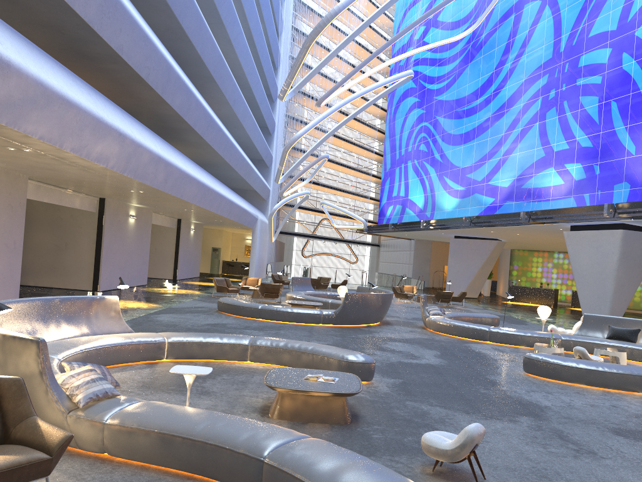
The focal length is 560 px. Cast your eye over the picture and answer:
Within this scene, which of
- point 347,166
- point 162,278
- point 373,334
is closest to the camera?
point 373,334

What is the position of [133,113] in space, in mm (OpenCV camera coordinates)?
(-7092, -5512, 20987)

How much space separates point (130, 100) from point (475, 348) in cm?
1399

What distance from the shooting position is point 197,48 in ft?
61.6

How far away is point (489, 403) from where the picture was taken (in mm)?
7887

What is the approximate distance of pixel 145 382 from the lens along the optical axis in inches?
297

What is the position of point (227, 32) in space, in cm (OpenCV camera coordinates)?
(-397, -970, 2369)

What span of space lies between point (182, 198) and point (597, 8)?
19673mm

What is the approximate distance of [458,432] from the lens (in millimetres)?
6395

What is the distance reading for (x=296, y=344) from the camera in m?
9.23

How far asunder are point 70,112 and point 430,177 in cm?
3065

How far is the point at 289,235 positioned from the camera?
1987 inches

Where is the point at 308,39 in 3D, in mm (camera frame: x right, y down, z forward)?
(-450, -7723, 19457)

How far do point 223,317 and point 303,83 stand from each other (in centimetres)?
1319

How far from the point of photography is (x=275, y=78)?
4005 cm

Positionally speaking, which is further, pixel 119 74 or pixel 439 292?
pixel 439 292

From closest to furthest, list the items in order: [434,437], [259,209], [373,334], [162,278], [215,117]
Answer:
[434,437] → [373,334] → [215,117] → [162,278] → [259,209]

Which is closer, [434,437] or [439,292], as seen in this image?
[434,437]

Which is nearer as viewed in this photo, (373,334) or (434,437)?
(434,437)

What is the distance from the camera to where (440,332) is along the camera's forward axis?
1562 centimetres

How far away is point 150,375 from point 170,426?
3557mm

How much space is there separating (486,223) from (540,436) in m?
24.4

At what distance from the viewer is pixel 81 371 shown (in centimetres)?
507
